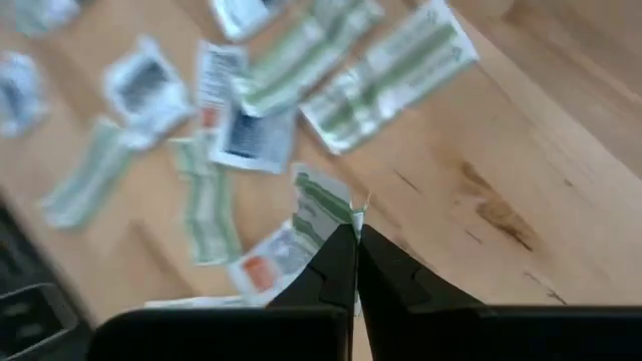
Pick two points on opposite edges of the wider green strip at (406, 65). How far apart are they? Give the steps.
Real size: about 7.7 cm
Opposite edges: (324, 130), (454, 28)
Size in the image = sqrt((454 - 324)^2 + (130 - 28)^2) = 165 px
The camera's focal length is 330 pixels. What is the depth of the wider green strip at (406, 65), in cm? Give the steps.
Distance from the camera = focal length * real size / size in the image = 330 * 7.7 / 165 = 15.4 cm
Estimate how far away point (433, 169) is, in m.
0.16
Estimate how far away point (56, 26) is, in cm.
22.4
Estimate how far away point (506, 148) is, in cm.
14.7
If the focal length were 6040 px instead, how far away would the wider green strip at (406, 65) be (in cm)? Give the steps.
Distance from the camera = focal length * real size / size in the image = 6040 * 7.7 / 165 = 281.9 cm
